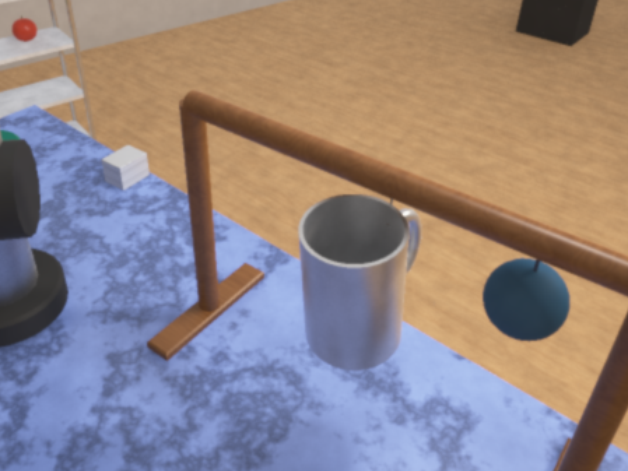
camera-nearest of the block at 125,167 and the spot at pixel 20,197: The spot at pixel 20,197.
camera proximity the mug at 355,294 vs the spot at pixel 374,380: The mug at 355,294.
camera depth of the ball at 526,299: 17.0 inches.
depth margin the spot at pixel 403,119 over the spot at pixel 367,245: 76.4 inches.
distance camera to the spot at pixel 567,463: 19.8 inches.
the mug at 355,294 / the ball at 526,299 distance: 4.4 inches.
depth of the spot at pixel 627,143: 93.4 inches.
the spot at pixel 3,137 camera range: 31.3 inches.
